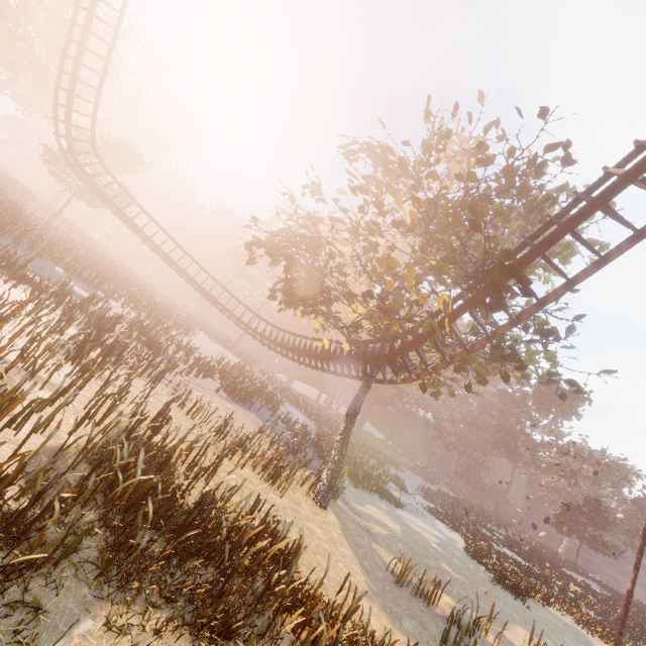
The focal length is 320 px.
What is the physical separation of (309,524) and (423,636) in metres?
4.68

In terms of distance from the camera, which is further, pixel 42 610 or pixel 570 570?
pixel 570 570

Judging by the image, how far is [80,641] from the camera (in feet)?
14.1

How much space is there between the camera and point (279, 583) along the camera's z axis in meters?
7.68

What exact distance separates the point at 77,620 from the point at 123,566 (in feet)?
4.18

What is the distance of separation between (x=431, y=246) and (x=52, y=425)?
13.2 meters

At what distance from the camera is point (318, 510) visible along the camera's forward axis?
1413 cm

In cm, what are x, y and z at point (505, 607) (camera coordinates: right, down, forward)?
(888, 1386, 1575)

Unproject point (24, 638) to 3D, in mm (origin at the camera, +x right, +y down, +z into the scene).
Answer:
(-3577, 3782, 3873)

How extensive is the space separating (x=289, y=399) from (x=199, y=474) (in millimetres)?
31662

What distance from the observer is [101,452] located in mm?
7152

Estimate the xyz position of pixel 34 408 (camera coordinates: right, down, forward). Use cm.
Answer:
(-562, 166, 630)

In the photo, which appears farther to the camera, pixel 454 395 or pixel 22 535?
pixel 454 395

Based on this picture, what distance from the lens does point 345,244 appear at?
15359 millimetres

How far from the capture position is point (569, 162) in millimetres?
12367

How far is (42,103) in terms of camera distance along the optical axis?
50.1 metres

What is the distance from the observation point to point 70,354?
9.41 metres

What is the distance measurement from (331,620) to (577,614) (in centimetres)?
2275

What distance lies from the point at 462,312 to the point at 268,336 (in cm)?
1981

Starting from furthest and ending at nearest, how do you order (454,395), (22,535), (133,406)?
1. (454,395)
2. (133,406)
3. (22,535)

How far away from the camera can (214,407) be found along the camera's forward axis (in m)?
16.6

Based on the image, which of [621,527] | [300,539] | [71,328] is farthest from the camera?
[621,527]

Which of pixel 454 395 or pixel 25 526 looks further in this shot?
pixel 454 395
